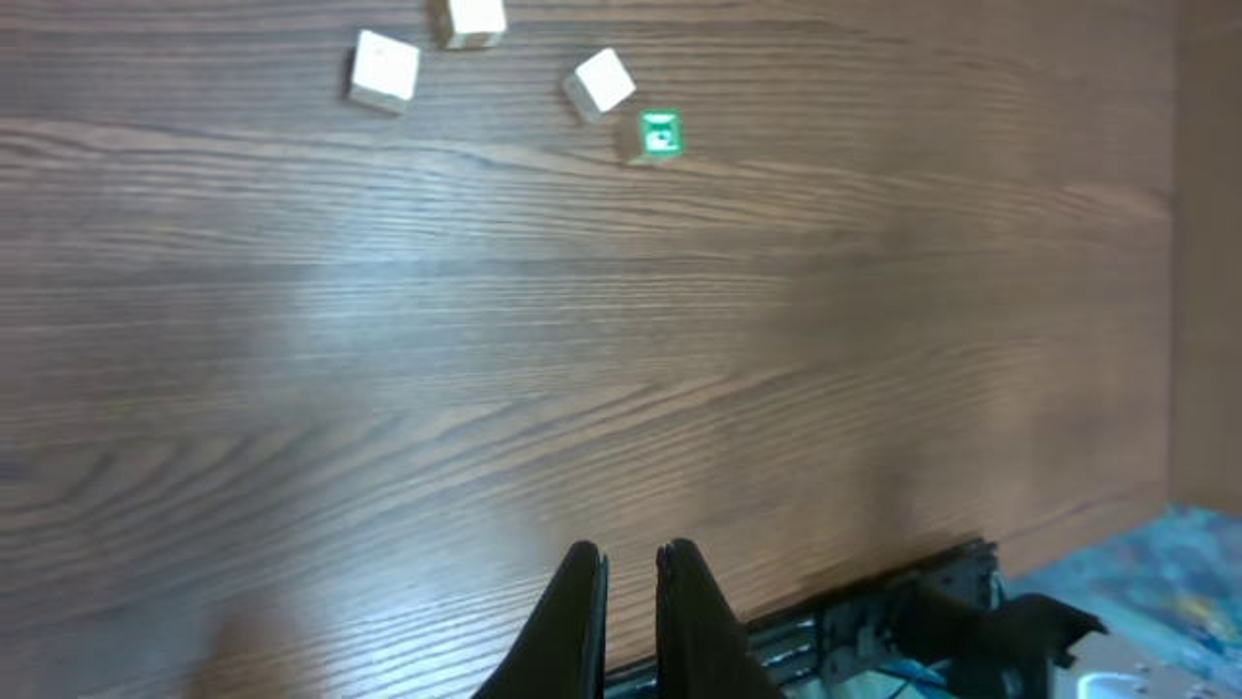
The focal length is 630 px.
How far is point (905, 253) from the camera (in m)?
0.579
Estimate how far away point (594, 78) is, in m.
0.394
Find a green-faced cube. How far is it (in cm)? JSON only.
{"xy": [653, 138], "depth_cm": 41.5}
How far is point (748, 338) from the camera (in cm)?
49.9
